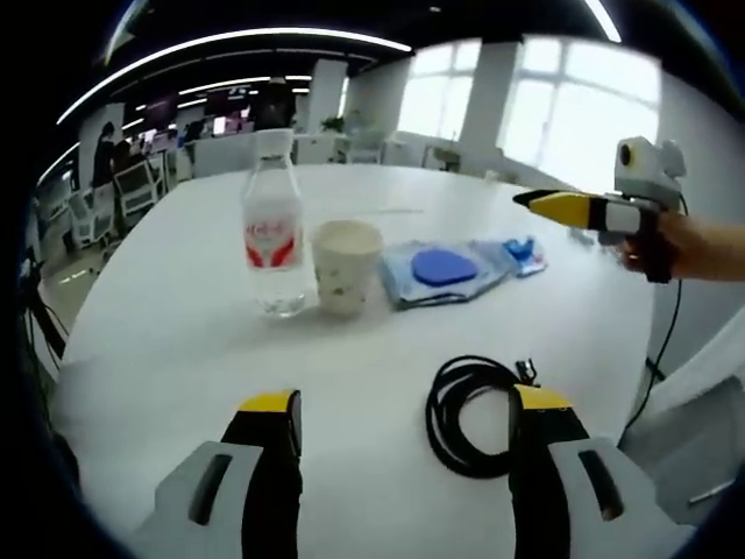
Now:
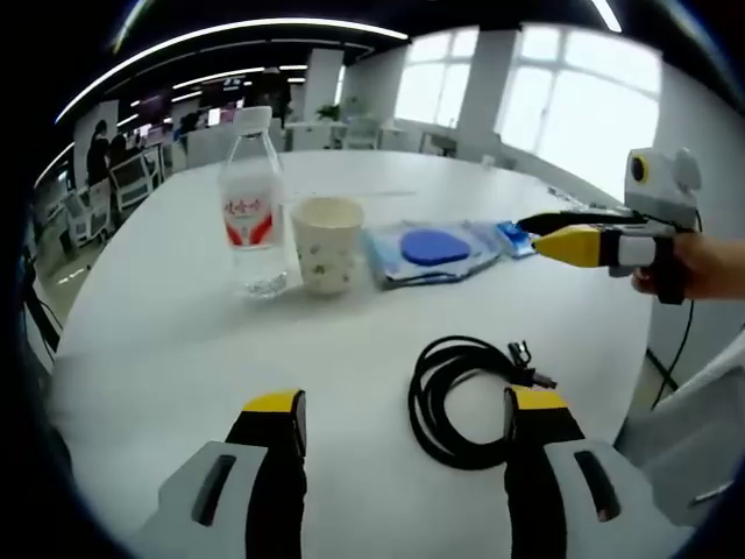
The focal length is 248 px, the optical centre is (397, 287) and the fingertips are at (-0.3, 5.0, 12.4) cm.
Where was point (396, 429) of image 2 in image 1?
[412, 441]
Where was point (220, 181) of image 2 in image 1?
[243, 203]
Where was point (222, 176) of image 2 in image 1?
[245, 198]
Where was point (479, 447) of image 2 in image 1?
[490, 458]
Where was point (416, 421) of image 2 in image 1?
[433, 433]
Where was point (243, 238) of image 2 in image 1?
[264, 260]
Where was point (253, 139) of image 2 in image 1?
[273, 162]
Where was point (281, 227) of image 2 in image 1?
[301, 250]
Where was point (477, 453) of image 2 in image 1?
[489, 463]
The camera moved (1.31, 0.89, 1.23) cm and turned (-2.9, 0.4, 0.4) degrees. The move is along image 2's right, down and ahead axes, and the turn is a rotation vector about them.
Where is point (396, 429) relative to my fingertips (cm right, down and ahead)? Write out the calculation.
Match in image 1: (412, 441)
Lens distortion: too large to triangulate
Depth ~ 15.1 cm
Right of the camera ~ -0.1 cm
Down from the camera ~ 9.8 cm
From the fingertips = (right, down, depth) - fingertips = (-0.1, 9.8, 15.1) - (-0.3, 5.0, 12.4) = (0.2, 4.8, 2.7) cm
Between the fingers? no
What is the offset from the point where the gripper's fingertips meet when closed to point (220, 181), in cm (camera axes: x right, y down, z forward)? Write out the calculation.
Match in image 1: (243, 203)
Lens distortion: too large to triangulate
Depth ~ 14.2 cm
Right of the camera ~ -13.7 cm
Down from the camera ~ -8.2 cm
From the fingertips = (right, down, depth) - fingertips = (-13.7, -8.2, 14.2) - (-0.3, 5.0, 12.4) = (-13.4, -13.2, 1.8) cm
Between the fingers? no
